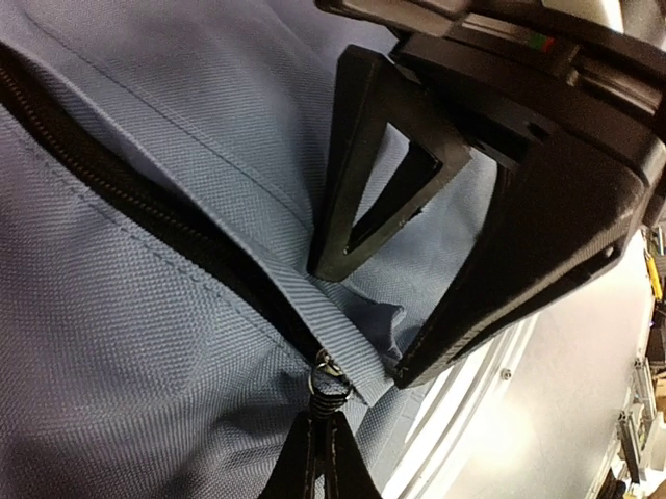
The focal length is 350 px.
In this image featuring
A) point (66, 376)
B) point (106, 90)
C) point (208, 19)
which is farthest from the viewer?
point (208, 19)

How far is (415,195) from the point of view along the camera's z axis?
129 millimetres

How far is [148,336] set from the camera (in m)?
0.070

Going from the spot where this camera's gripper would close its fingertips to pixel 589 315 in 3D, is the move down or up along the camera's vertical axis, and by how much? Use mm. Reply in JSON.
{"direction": "down", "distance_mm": 48}

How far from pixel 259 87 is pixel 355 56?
0.033m

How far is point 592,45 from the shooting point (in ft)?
0.170

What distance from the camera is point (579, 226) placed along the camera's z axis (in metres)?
0.052

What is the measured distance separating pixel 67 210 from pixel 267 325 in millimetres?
59

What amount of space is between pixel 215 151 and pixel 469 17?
7.8 centimetres

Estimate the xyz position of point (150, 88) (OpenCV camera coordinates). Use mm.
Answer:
(-49, -44, 86)

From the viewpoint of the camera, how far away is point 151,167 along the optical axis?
8.1cm

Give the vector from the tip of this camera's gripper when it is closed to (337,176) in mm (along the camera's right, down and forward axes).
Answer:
(4, -72, 15)

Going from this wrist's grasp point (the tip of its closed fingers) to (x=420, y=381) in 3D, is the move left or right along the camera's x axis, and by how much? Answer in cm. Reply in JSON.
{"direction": "right", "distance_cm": 2.7}

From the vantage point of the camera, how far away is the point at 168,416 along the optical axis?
0.235ft

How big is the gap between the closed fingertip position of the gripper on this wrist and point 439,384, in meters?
0.199

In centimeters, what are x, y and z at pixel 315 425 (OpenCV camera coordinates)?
(-0.2, 4.8, 8.5)

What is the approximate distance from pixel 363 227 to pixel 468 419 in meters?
0.241

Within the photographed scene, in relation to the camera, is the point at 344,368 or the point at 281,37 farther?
the point at 281,37

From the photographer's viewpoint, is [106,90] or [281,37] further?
[281,37]

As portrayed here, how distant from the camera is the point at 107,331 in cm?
6.5

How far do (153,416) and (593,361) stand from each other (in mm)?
551

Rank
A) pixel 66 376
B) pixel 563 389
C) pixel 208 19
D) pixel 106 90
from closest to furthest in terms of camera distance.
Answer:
pixel 66 376
pixel 106 90
pixel 208 19
pixel 563 389

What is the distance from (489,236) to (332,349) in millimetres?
49

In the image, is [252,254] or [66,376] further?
[252,254]

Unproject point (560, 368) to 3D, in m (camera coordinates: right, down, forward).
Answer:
(0.283, 0.150, 0.342)

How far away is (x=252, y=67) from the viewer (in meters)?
0.108

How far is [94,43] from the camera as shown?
0.262ft
